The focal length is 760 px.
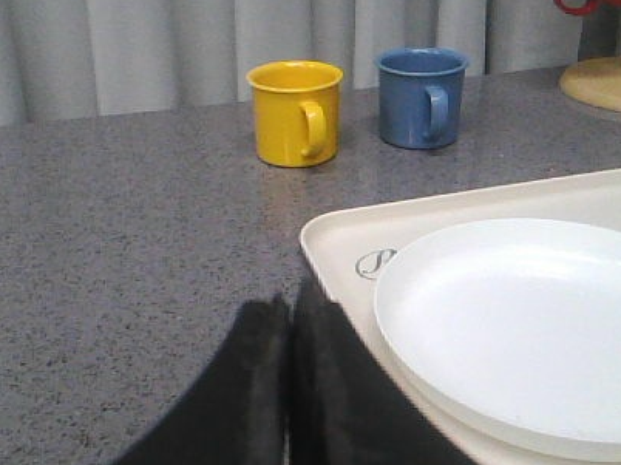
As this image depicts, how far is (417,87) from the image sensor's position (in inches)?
23.90

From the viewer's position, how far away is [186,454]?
0.076 meters

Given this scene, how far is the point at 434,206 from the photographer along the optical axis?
524 mm

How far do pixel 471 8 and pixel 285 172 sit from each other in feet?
1.032

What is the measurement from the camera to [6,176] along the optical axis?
0.609 metres

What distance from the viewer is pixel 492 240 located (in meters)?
0.466

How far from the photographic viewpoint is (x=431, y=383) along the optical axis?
1.138ft

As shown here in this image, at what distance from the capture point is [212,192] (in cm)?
57.3

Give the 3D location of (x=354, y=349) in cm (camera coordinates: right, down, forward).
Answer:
(0.6, 1.6, 10.4)

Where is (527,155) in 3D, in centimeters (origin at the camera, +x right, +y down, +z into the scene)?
(17.7, -6.3, 62.1)

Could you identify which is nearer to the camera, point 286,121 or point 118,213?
point 118,213

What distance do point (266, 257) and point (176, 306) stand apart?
0.239 feet

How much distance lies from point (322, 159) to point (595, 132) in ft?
0.798

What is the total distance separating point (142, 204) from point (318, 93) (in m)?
0.158

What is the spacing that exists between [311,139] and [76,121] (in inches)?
10.71

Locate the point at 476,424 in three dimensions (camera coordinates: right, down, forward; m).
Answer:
(0.071, 0.082, 0.335)

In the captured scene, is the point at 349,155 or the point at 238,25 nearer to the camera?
the point at 349,155

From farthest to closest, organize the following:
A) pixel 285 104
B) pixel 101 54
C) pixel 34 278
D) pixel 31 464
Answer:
pixel 101 54 → pixel 285 104 → pixel 34 278 → pixel 31 464

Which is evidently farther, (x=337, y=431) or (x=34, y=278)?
(x=34, y=278)

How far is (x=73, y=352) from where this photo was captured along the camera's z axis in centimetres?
40.2

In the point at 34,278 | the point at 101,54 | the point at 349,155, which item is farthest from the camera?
the point at 101,54

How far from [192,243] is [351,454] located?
0.434 m

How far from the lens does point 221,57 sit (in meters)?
0.755
